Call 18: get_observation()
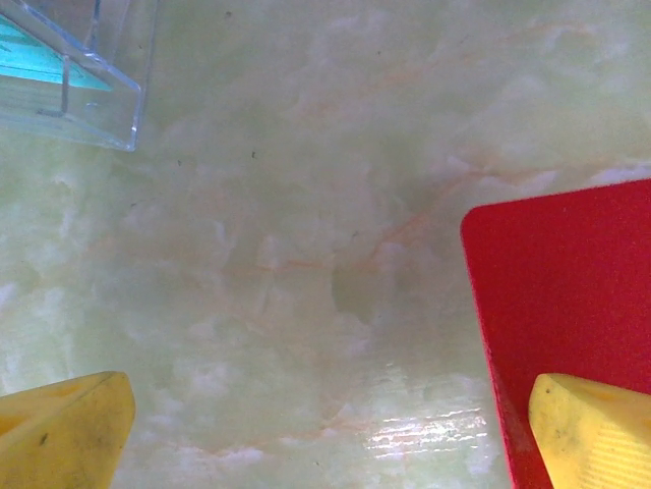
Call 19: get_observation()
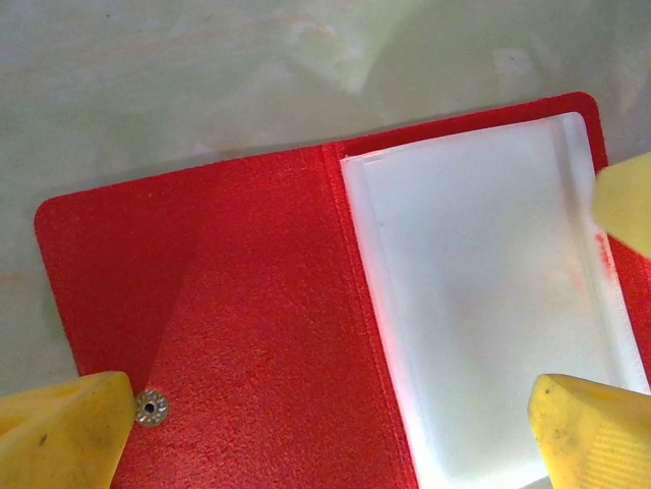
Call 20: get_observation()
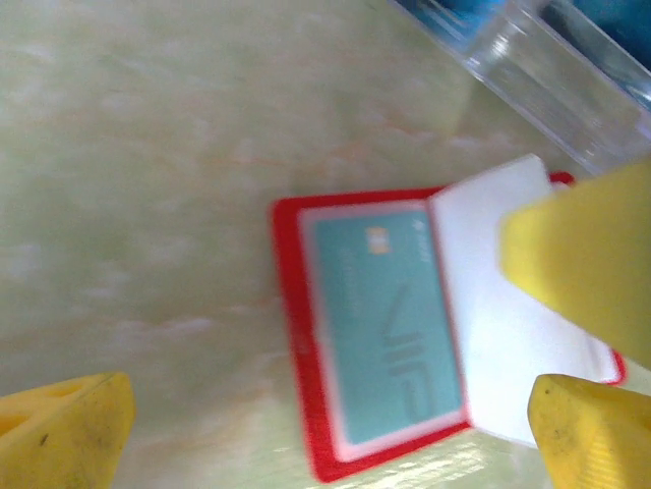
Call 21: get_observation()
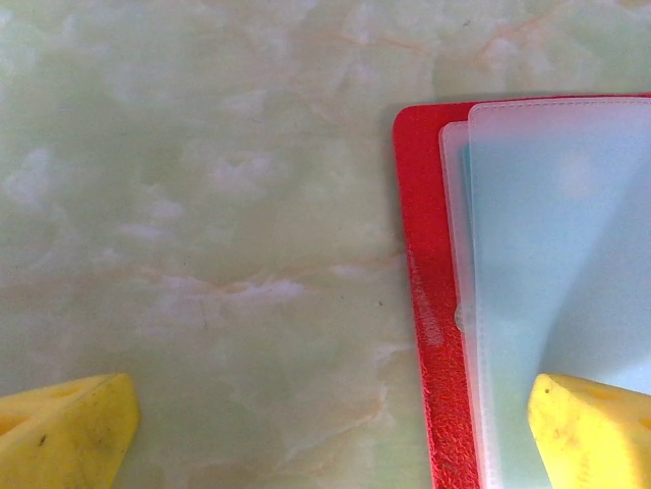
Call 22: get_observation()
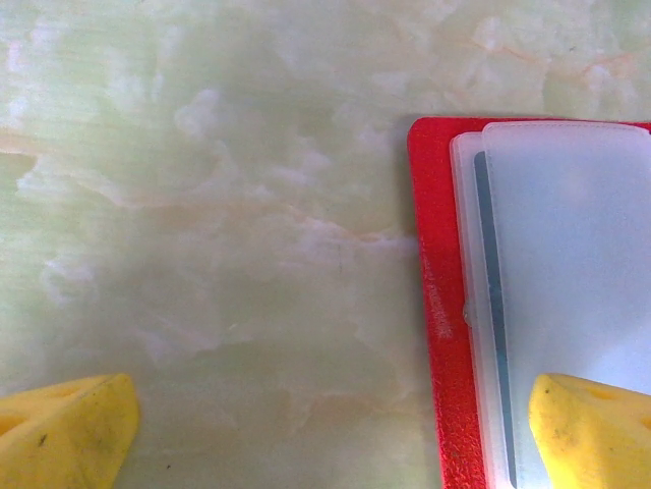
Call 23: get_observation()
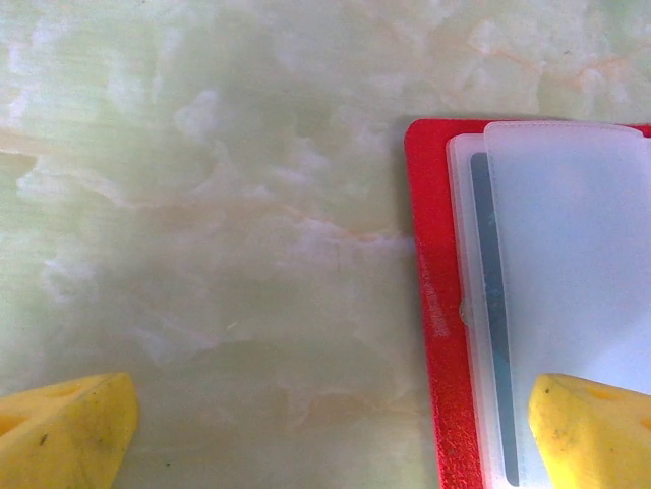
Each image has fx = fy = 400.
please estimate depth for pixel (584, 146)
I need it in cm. approximately 11.6cm
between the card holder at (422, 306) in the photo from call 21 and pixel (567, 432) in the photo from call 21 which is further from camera the card holder at (422, 306) in the photo from call 21
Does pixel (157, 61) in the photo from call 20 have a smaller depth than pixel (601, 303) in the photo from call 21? no
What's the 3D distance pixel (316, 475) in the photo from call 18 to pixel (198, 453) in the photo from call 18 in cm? approximately 4.6cm
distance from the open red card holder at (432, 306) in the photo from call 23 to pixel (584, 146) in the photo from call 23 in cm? approximately 6.6cm
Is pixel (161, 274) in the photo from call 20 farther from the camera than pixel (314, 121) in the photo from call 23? yes
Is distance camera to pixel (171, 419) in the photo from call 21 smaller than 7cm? no
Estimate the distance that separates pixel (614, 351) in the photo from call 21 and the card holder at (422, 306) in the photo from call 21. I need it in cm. approximately 4.9cm
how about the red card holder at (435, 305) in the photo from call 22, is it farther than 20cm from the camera no
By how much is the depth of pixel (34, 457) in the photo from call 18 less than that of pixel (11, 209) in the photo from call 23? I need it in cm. 3.1cm
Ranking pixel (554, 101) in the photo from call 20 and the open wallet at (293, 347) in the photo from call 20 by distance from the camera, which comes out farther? pixel (554, 101) in the photo from call 20
